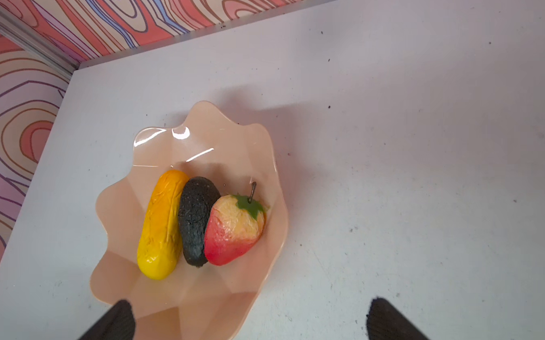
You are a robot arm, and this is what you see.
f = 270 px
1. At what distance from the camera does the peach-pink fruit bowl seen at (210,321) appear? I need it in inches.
10.3 inches
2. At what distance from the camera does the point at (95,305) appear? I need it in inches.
14.5 inches
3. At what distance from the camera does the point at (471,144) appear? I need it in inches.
10.8 inches
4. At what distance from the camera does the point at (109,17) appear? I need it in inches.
20.1 inches
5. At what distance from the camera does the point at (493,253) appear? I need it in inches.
9.6 inches
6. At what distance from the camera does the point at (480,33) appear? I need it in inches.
12.1 inches
